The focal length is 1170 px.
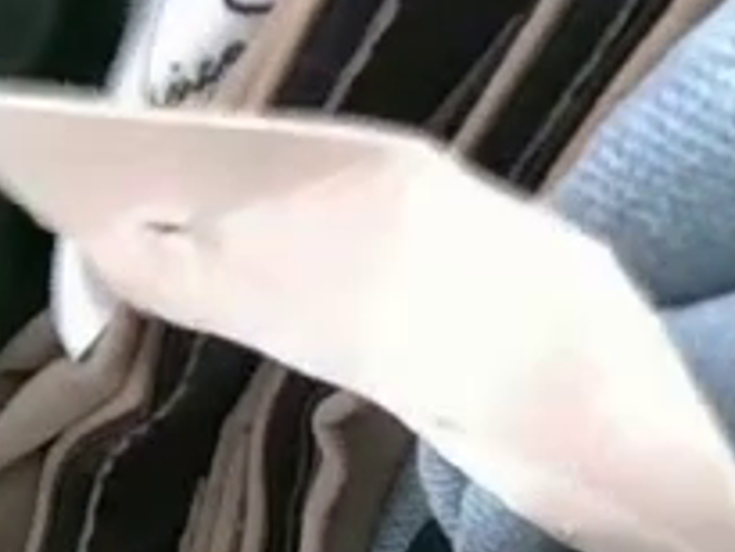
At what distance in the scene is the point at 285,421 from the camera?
0.345ft

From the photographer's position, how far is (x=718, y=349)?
6.8 cm

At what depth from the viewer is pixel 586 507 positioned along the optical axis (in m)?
0.07

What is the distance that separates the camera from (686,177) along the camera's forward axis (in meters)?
0.07

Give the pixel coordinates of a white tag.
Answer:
(410, 331)
